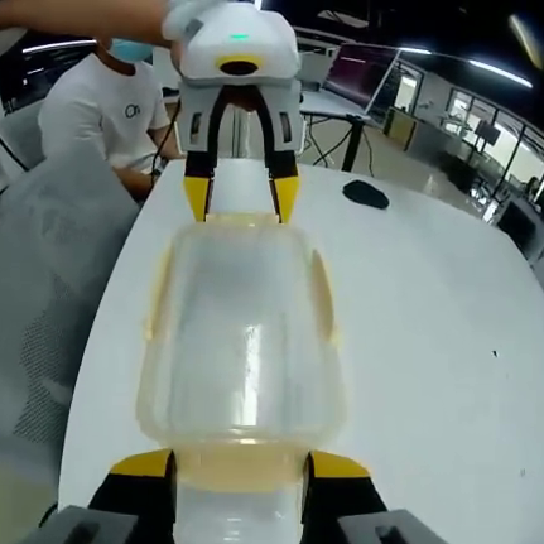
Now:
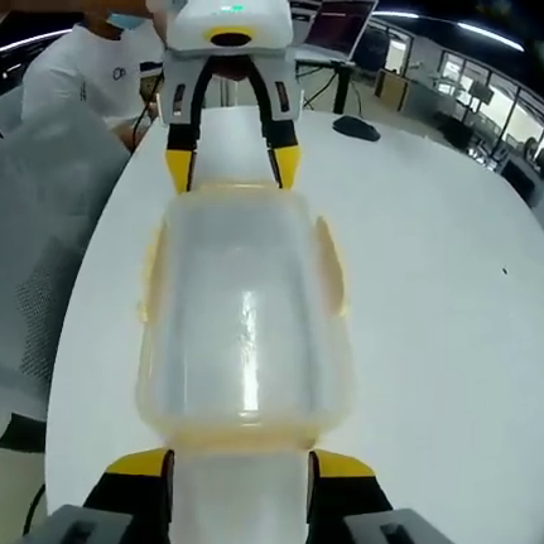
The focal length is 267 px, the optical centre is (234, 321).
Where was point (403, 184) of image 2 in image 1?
[406, 264]
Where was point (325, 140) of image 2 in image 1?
[334, 210]
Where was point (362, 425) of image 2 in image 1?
hidden
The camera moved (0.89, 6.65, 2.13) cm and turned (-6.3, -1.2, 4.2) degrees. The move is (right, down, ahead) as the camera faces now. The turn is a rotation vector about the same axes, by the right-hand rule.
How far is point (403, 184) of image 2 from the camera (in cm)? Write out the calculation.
Same point in image 1: (406, 264)
Lens distortion: too large to triangulate
Depth by eye ≈ 32.5 cm
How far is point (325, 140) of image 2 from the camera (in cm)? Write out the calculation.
Same point in image 1: (334, 210)
Lens distortion: too large to triangulate
Depth by eye ≈ 38.2 cm
